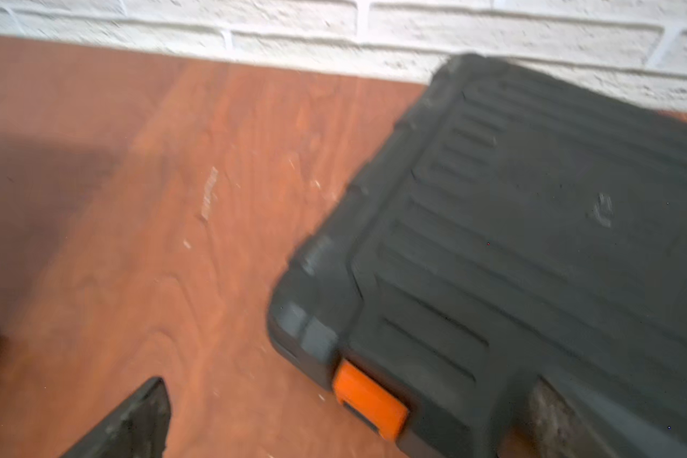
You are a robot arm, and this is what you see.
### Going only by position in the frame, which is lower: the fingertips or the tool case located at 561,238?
the fingertips

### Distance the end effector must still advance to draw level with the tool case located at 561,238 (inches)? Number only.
4.2

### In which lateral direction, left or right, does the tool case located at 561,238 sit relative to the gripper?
right

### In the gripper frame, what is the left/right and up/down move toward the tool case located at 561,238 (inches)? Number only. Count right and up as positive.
(4.5, -0.9)

